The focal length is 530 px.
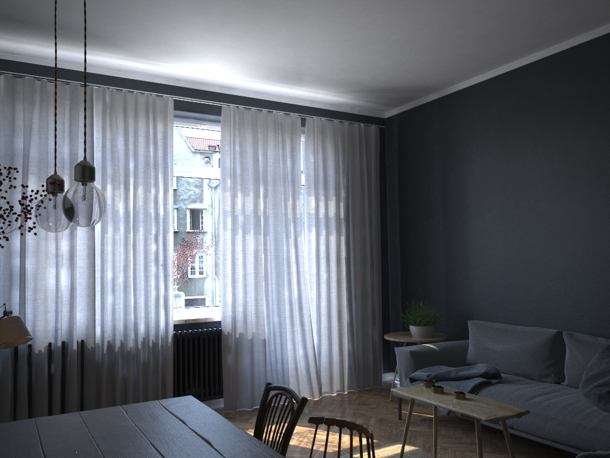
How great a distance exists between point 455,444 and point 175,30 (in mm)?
3583

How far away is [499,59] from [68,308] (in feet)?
13.3

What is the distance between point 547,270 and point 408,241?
1.67m

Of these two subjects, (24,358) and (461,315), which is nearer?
(24,358)

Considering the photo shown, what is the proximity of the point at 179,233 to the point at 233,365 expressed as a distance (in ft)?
4.34

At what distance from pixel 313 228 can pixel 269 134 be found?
3.33ft

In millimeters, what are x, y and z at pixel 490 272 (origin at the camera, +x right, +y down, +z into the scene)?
(1663, 317, 4733)

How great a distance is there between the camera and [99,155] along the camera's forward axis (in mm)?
4282

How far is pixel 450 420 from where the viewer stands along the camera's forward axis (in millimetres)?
4364

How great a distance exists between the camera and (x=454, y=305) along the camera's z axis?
5.10 metres

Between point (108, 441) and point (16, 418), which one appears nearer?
point (108, 441)

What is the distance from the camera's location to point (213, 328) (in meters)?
4.75

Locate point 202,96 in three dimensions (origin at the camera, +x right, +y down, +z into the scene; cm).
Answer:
(-96, -131, 493)

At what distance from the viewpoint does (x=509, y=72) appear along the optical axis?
180 inches

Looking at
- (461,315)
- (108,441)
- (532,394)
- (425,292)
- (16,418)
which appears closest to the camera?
(108,441)

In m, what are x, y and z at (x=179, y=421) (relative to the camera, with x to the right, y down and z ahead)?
(-0.48, 0.70, 2.02)

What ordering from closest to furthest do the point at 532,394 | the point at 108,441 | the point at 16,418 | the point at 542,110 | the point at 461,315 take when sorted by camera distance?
the point at 108,441 < the point at 532,394 < the point at 16,418 < the point at 542,110 < the point at 461,315

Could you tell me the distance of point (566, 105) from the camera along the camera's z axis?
4118 millimetres

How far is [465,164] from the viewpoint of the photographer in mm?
4995

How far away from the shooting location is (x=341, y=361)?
5.33 m

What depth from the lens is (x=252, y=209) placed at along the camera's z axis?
495 centimetres

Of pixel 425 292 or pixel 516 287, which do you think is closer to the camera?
pixel 516 287

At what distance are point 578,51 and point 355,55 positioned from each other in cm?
170
